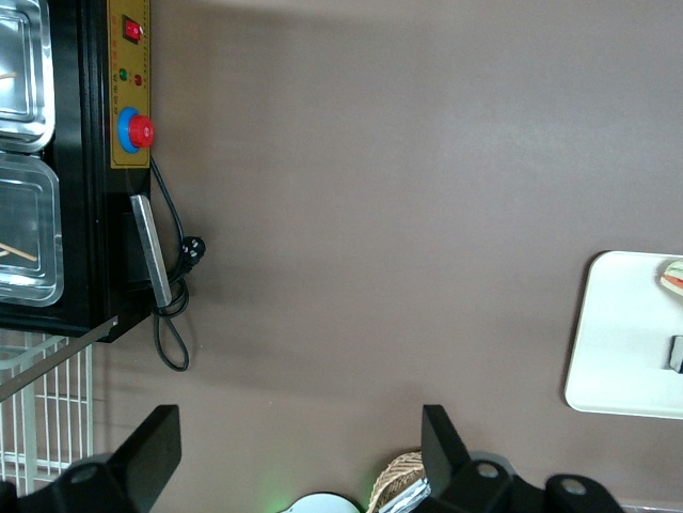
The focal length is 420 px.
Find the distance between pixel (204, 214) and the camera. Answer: ~60.6 cm
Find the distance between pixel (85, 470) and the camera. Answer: ~9.4 cm
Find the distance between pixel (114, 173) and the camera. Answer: ~49.9 cm
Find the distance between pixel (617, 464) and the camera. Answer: ~65.3 cm
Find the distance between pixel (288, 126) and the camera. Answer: ~57.3 cm
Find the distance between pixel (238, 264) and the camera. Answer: ~62.0 cm
